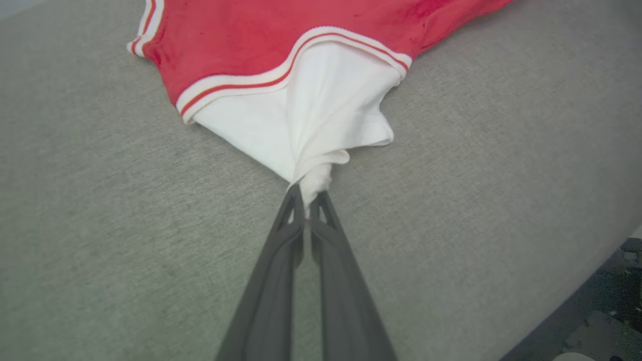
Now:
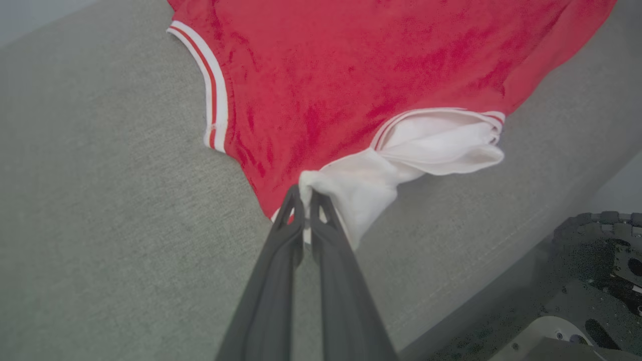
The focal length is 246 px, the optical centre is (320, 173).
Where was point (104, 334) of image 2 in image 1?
out of view
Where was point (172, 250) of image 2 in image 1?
[149, 301]
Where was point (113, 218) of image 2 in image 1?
[74, 252]
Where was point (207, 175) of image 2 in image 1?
[199, 200]
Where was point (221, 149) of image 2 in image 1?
moved
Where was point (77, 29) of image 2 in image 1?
[57, 15]
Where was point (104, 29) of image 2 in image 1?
[87, 16]
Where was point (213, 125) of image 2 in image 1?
moved
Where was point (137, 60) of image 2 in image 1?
[121, 52]
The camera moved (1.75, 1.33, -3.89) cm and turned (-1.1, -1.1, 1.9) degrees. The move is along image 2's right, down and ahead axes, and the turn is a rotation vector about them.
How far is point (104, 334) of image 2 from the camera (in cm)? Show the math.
In image 1: out of view, so can't triangulate
Depth ~ 14.5 cm
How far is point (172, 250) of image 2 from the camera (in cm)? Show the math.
In image 1: (149, 301)
Lens distortion: small
With the camera's turn undone = (149, 301) rotated by (1.1, 1.1, -1.9) degrees = (162, 299)
Disparity in y = 299 - 250 = 49 px
Pixels from centre = 299 - 173 = 126 px
Depth = (focal length * move down - pixels from centre * move ahead) / disparity = (246 * 1.33 - 126 * (-3.89)) / 49 = (327.18 - (-490.14)) / 49 = 817.32 / 49 = 16.7 cm
